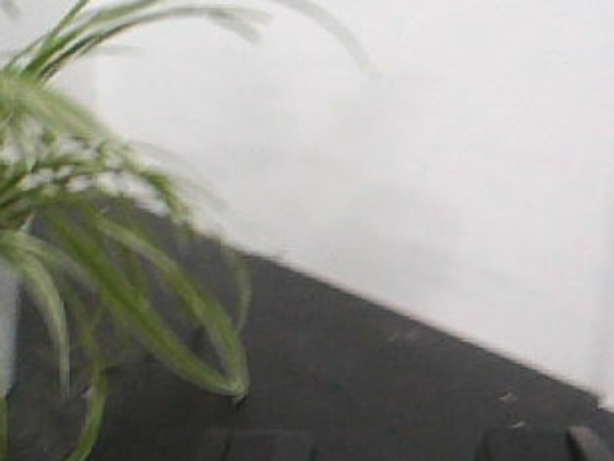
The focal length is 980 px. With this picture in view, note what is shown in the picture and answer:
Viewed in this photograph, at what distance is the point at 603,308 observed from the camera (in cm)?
72.6

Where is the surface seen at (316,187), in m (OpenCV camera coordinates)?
(0.010, -0.041, 0.941)

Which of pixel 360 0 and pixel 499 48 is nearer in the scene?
pixel 499 48

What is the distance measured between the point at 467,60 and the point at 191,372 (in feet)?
1.064

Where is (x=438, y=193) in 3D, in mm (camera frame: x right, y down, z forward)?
(111, -31, 826)

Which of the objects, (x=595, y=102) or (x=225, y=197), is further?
(x=225, y=197)

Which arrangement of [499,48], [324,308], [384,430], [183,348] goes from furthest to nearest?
[324,308]
[183,348]
[499,48]
[384,430]

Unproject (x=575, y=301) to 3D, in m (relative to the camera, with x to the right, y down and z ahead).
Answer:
(0.207, 0.055, 0.743)

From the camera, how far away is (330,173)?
0.922m

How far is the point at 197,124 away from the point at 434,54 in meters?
0.344

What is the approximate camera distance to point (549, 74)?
0.718 metres

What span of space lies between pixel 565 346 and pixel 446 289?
0.410ft

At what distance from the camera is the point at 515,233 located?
774 mm

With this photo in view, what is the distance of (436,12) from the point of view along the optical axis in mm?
786

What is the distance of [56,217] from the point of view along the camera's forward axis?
681 mm

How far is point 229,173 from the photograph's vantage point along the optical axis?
1.038 meters

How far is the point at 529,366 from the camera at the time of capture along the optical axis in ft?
2.584

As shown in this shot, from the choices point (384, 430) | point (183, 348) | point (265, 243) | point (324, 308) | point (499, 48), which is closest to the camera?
point (384, 430)

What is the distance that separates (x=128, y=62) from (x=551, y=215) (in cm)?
58.0

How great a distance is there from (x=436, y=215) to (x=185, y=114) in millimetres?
356

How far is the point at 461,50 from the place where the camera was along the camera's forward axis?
2.544ft

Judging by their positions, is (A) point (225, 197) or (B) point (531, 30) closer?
(B) point (531, 30)

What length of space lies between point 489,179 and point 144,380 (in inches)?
12.29
